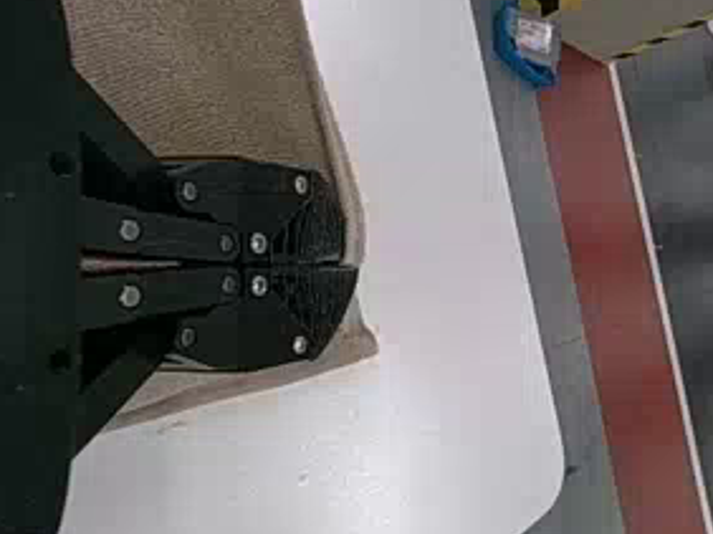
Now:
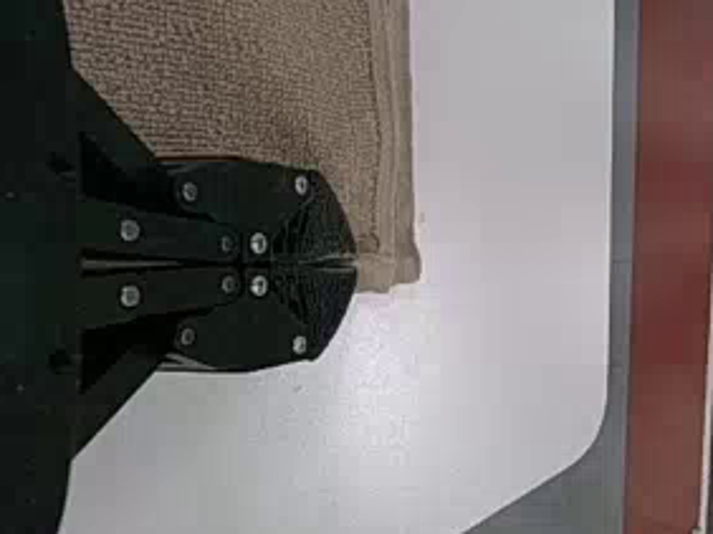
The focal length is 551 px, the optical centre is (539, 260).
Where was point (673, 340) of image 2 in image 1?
[645, 406]
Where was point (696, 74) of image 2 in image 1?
[604, 157]
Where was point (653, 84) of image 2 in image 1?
[567, 173]
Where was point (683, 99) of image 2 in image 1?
[598, 181]
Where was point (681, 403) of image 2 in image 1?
[668, 468]
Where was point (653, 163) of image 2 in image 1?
[584, 243]
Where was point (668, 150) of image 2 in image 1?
[595, 229]
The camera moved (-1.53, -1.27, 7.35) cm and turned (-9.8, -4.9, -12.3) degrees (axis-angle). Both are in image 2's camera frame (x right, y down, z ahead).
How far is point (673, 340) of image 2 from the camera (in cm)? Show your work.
In image 1: (645, 406)
Lens distortion: small
Without the rotation = (645, 406) rotated by (9.8, 4.9, 12.3) degrees = (667, 335)
Shift in x = 667 - 673 = -6 px, too small to triangulate
Estimated depth ≈ 244.9 cm
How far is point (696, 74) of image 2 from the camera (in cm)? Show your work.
In image 1: (604, 157)
Lens distortion: small
Without the rotation = (604, 157) rotated by (9.8, 4.9, 12.3) degrees = (689, 76)
Shift in x = 689 - 696 = -7 px, too small to triangulate
Estimated depth ≈ 243.4 cm
